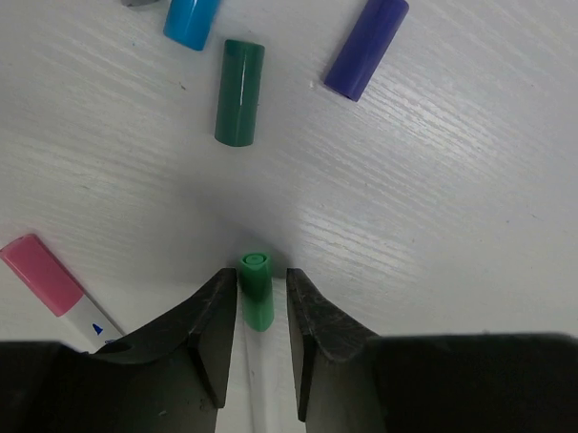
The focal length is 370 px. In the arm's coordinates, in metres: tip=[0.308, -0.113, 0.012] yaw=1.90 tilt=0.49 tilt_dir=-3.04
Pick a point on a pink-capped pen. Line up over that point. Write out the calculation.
Pink-capped pen: pixel (49, 277)
Spot straight below the gripper: (260, 274)
Error right in the image ~ -0.077 m
Error up in the image ~ 0.007 m
Image right, in the arm's axes = (cos(yaw), sin(yaw)) = (cos(1.90), sin(1.90)) = (-0.323, 0.946)
Image up, in the arm's axes = (-sin(yaw), cos(yaw)) = (-0.946, -0.323)
Move = error right * image right + error up * image up = -0.077 * (-0.323, 0.946) + 0.007 * (-0.946, -0.323) = (0.018, -0.075) m
Target = tip + move = (0.308, -0.113) + (0.018, -0.075) = (0.326, -0.188) m
Distance to move = sqrt(0.018**2 + (-0.075)**2) = 0.077 m
Lined up before moving (within 0.02 m)? 0.077 >= 0.02, so no
